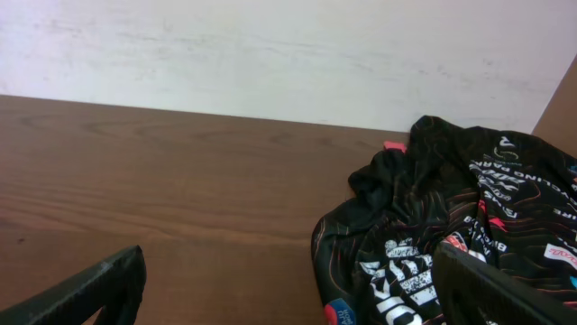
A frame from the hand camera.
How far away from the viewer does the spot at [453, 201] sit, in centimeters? About 38.3 cm.
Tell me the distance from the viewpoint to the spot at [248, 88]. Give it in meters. The camera is 0.573 m from the spot at [248, 88].
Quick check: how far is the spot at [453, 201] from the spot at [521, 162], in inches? It's about 7.1 in.
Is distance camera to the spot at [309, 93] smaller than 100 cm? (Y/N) Y.
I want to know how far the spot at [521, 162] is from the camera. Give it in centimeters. 46.0 cm from the camera.
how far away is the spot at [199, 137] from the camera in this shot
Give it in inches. Estimated at 20.1 in.
